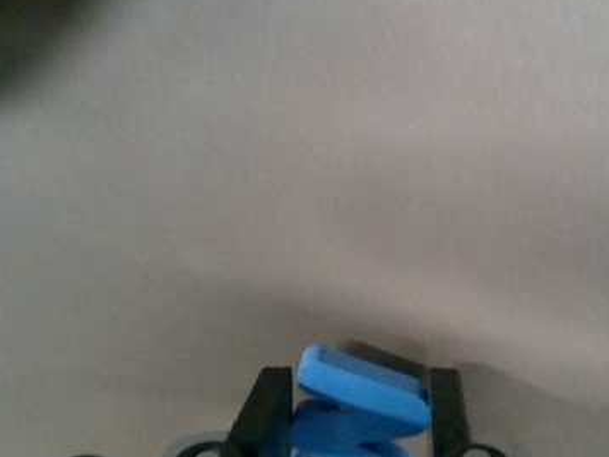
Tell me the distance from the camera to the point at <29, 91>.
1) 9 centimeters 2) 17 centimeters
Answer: 2
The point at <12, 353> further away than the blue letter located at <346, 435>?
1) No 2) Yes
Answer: 2
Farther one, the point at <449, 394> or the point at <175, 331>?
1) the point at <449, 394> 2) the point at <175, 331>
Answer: 2
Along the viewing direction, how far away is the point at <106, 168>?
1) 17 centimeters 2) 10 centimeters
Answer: 1
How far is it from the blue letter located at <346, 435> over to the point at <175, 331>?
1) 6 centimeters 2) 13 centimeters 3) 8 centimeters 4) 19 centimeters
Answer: 1
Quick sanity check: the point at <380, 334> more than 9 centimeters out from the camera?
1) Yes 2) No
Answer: 1
